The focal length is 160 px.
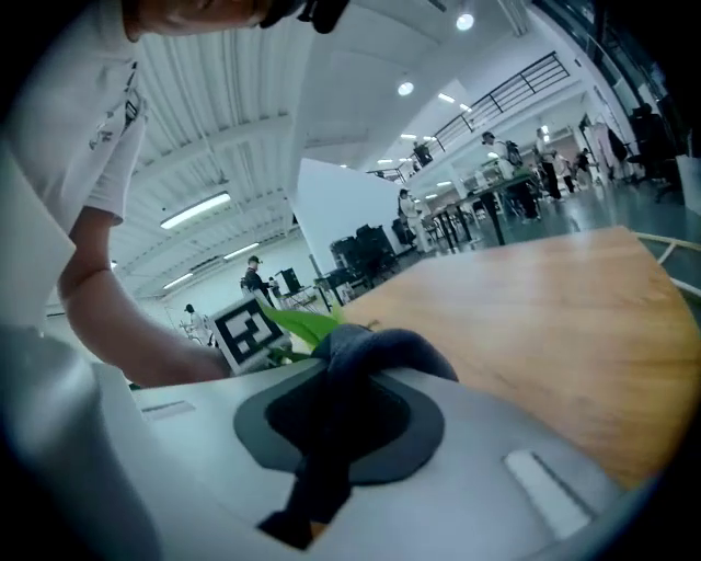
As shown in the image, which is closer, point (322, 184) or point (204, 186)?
point (204, 186)

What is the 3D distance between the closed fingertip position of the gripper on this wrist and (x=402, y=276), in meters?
0.837

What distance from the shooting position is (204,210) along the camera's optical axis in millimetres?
2541

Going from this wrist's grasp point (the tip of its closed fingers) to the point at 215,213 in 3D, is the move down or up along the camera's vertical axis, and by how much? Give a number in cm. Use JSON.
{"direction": "up", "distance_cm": 138.9}

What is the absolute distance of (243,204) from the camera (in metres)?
3.070

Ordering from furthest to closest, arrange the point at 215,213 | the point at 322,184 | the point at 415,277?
the point at 322,184
the point at 215,213
the point at 415,277

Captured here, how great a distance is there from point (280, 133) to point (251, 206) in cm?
197.9

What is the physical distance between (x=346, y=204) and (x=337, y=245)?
1295mm

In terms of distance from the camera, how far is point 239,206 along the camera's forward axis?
2.994 metres

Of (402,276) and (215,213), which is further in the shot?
(215,213)

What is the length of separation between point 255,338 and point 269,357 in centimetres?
2.4

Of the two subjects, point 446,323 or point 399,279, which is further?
point 399,279

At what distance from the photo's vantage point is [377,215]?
444.6 cm

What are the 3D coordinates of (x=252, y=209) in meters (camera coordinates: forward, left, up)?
(3.247, 2.096, 1.484)

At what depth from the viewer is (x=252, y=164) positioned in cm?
215.0

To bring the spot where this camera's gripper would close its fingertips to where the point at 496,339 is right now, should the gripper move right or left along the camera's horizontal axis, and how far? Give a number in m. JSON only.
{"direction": "right", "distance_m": 0.262}

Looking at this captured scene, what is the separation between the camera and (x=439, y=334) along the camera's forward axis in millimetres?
312

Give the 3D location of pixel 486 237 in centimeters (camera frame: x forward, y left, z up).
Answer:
(242.7, -252.3, 71.1)

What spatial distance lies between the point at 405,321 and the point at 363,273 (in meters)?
1.584

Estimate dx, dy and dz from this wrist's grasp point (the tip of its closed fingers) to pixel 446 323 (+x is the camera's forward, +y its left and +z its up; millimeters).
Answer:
(230, -233, -54)

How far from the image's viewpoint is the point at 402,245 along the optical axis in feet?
15.647

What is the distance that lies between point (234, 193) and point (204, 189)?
0.649m

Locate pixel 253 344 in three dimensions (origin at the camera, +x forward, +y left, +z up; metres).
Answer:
(0.142, 0.091, -0.066)

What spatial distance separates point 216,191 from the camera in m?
2.215

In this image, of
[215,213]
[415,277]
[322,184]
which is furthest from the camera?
[322,184]

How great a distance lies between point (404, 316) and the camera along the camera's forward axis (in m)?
0.468

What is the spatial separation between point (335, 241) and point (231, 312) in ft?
11.865
